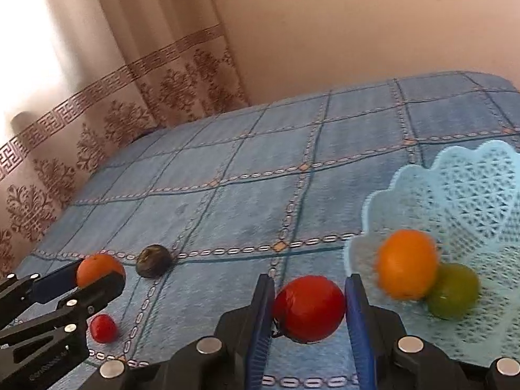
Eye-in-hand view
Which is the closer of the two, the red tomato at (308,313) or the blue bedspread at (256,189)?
The red tomato
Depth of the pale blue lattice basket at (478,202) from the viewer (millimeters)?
225 mm
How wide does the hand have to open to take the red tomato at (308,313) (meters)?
0.026 m
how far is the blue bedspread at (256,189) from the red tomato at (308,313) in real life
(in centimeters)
28.5 cm
